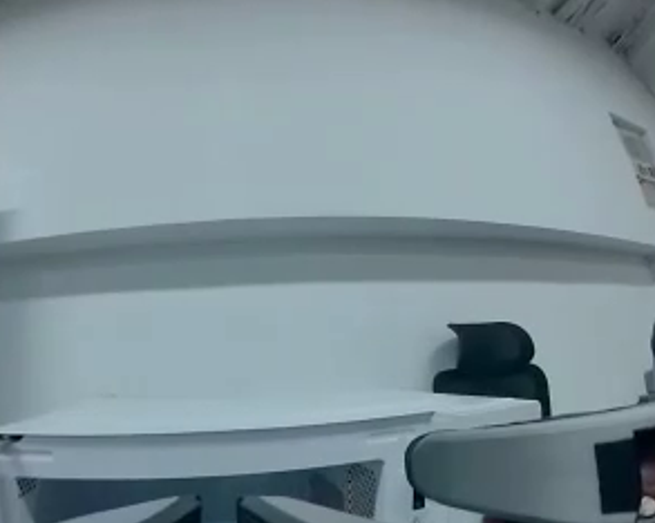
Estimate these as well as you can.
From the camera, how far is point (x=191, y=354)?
roughly 94.9 centimeters

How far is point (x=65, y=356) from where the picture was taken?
roughly 83.4 centimeters

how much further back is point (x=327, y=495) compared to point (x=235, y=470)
roughly 14.5 centimeters

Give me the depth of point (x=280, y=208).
roughly 102.8 centimeters

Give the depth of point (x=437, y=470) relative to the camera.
roughly 11.8 centimeters

